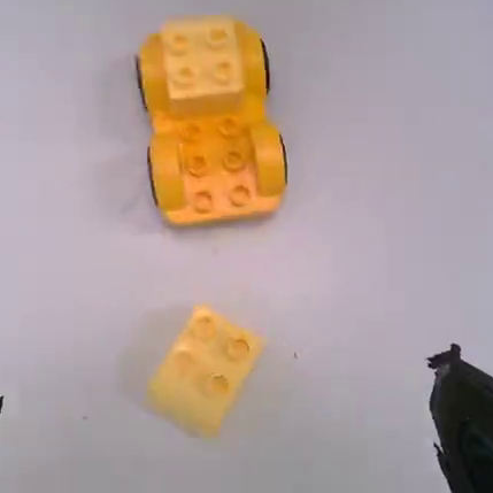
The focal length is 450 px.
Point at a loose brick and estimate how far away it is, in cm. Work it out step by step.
Location: (205, 371)
Edges: (169, 351), (239, 392)
Apparent span = √((239 - 169)² + (392 - 351)²) = 81 px
Physical span ≈ 3.3 cm
Depth = focal length · physical span / apparent span = 450 · 3.3 / 81 = 18.3 cm
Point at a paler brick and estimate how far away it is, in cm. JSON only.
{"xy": [202, 62], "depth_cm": 19.1}
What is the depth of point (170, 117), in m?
0.20
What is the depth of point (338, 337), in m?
0.20
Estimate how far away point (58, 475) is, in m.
0.19
